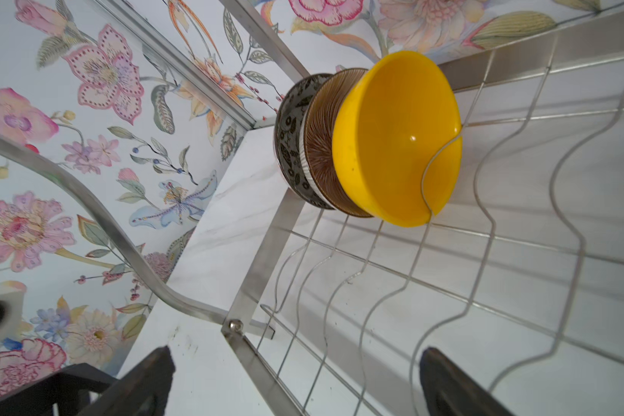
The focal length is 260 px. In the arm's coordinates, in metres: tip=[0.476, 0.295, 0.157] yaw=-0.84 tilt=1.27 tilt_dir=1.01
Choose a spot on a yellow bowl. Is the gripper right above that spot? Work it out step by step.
Yellow bowl: pixel (391, 138)
Going straight down, the gripper lands at: (430, 405)
Error right in the image ≈ 0.050 m (measured parallel to the ground, though from here the point appears left of the landing spot)
Error up in the image ≈ 0.149 m
Image right, in the arm's axes = (cos(yaw), sin(yaw)) = (cos(-0.84), sin(-0.84)) = (0.667, -0.745)
Image up, in the arm's axes = (-sin(yaw), cos(yaw)) = (0.745, 0.667)
Move = error right * image right + error up * image up = 0.050 * (0.667, -0.745) + 0.149 * (0.745, 0.667) = (0.144, 0.062) m
Goal = tip + move = (0.476, 0.295) + (0.144, 0.062) = (0.620, 0.357) m
Distance to move = sqrt(0.144^2 + 0.062^2) = 0.157 m
Lined up (within 0.02 m)? 0.157 >= 0.02, so no
